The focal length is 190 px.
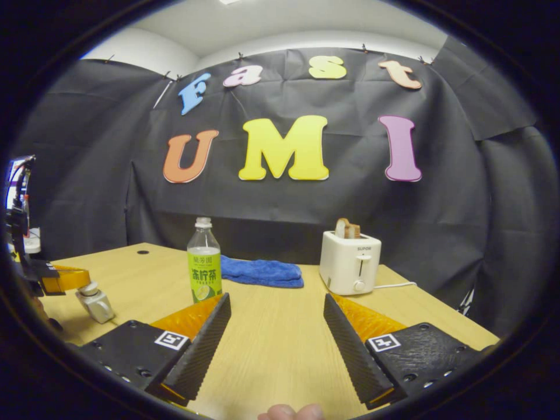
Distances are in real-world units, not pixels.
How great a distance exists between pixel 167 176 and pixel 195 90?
0.671m

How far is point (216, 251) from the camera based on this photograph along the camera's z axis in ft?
0.967

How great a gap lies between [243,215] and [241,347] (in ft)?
1.944

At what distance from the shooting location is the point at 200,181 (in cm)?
82.0

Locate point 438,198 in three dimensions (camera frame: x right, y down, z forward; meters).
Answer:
(0.638, -0.076, 0.581)

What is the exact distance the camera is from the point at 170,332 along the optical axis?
62 millimetres

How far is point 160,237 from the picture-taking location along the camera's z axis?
861mm

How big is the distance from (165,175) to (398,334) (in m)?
1.099

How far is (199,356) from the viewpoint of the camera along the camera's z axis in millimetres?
61

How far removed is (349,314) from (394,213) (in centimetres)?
66.4

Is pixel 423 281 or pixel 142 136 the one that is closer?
pixel 423 281

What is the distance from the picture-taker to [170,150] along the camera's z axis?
0.890 metres

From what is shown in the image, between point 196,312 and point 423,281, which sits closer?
point 196,312

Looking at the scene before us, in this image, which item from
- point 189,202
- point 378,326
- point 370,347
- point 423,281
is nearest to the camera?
point 370,347

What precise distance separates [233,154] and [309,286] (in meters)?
0.661

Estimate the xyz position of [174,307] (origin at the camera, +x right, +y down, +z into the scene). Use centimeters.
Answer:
(-21.3, 21.6, 29.3)

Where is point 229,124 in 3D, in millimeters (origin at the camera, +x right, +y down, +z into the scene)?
(-234, -468, 814)

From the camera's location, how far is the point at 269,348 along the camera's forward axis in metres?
0.220

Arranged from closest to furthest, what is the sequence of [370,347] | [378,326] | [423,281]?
1. [370,347]
2. [378,326]
3. [423,281]

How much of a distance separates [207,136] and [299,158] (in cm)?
48.1

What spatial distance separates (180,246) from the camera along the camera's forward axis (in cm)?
82.9

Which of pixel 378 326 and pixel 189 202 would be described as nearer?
pixel 378 326

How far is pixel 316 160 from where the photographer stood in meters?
0.713
